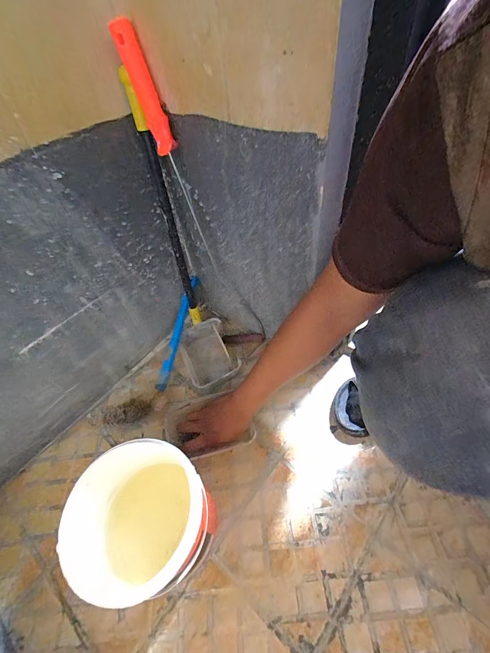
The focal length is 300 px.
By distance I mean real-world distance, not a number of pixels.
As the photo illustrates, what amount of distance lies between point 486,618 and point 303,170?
0.672 meters

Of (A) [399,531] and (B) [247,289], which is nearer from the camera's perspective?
(A) [399,531]

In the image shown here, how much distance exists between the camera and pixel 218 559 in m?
0.494

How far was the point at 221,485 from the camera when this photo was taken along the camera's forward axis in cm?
56.2

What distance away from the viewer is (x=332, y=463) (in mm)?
573

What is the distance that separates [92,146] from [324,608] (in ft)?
2.589

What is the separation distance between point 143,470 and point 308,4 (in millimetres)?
639

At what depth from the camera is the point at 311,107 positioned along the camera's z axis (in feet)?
1.074

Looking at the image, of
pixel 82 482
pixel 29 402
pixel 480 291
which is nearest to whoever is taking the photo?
pixel 480 291

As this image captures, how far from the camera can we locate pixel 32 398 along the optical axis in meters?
0.563

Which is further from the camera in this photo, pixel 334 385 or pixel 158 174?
pixel 334 385

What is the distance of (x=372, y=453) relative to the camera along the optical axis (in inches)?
22.58

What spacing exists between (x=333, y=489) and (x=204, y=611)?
27.6 centimetres

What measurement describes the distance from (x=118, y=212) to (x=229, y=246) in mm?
213

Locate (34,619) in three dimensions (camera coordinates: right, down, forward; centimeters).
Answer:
(-32.8, 45.5, 46.4)

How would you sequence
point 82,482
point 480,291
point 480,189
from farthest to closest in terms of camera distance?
point 82,482
point 480,291
point 480,189

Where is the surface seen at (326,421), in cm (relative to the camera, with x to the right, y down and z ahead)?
(17.0, 19.7, 62.1)

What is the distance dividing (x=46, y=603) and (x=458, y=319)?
2.277 feet

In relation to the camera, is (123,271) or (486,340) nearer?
(486,340)

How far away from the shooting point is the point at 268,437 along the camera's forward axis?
24.29 inches

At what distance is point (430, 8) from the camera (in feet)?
0.901

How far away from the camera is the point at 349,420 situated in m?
0.595

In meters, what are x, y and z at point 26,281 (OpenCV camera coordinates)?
(-0.348, -0.071, 0.475)
